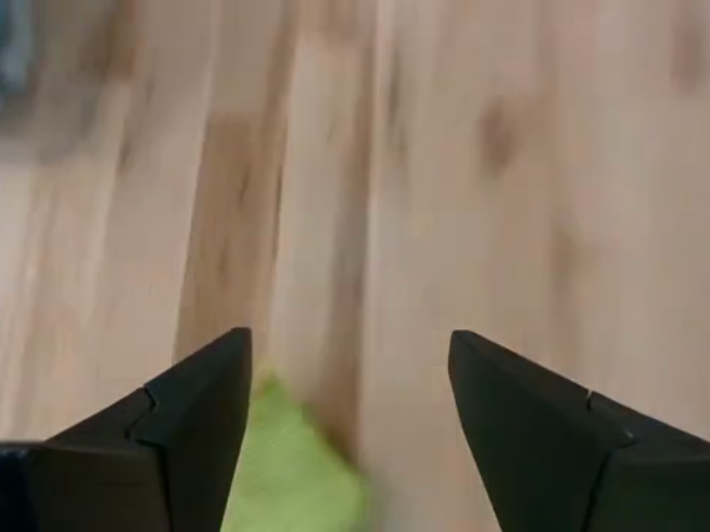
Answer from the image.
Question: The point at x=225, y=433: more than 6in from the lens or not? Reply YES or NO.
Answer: NO

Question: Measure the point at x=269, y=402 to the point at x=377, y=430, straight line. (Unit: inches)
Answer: Around 2.0in

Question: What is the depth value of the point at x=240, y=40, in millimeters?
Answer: Around 266mm

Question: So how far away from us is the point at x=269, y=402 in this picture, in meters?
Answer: Around 0.209m

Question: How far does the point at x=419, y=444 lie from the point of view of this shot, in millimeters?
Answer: Around 216mm

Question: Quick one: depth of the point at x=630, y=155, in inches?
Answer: Around 10.2in

